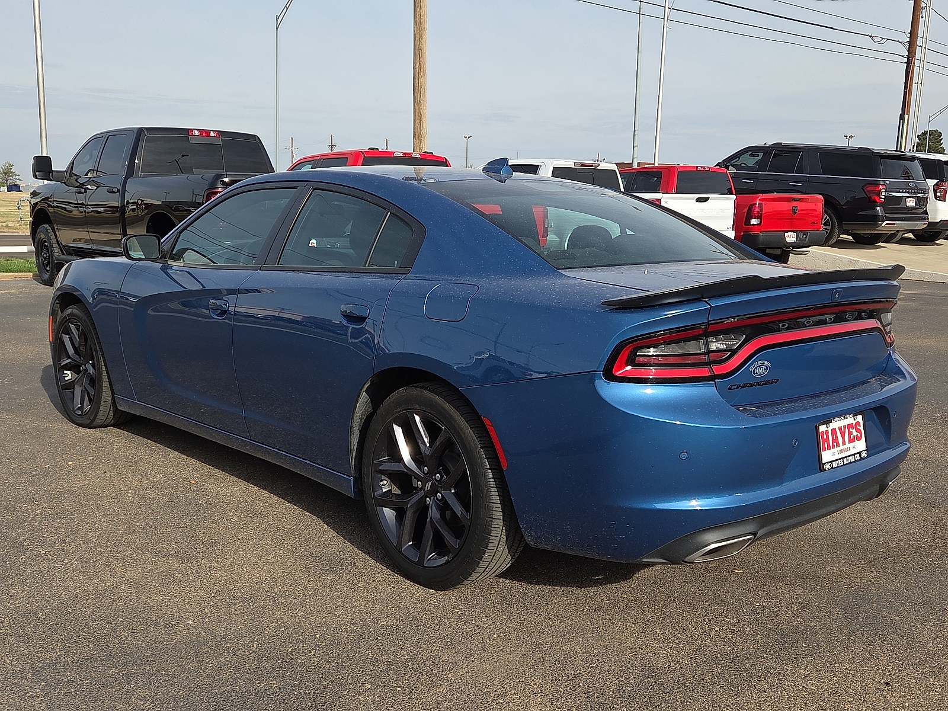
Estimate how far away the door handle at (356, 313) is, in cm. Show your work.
Edges: (339, 311), (369, 313)
Actual span ≈ 10.7 cm
Apparent span = √((369 - 339)² + (313 - 311)²) = 30 px
Focal length ≈ 960 px
Distance = focal length × actual span / apparent span = 960 × 10.7 / 30 = 342.4 cm
